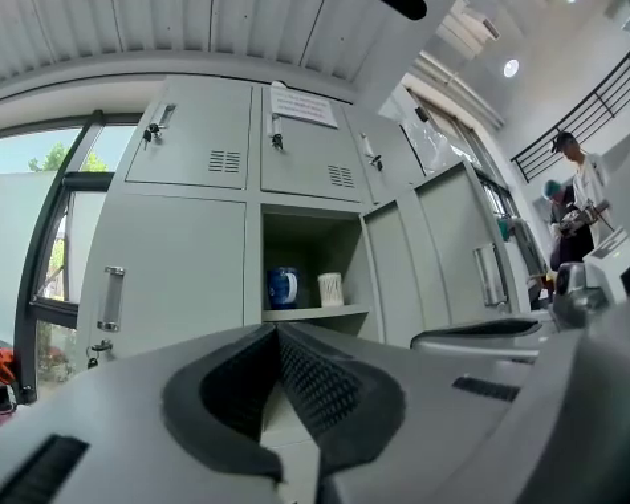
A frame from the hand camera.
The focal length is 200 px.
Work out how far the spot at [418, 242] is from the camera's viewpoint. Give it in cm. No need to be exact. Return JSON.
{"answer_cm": 37}
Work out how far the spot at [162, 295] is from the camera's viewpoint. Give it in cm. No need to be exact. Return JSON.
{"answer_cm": 26}
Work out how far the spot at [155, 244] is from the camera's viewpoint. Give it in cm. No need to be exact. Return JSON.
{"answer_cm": 27}
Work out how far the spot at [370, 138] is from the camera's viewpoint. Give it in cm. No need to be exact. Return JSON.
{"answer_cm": 61}
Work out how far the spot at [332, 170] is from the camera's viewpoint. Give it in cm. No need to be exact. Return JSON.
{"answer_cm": 49}
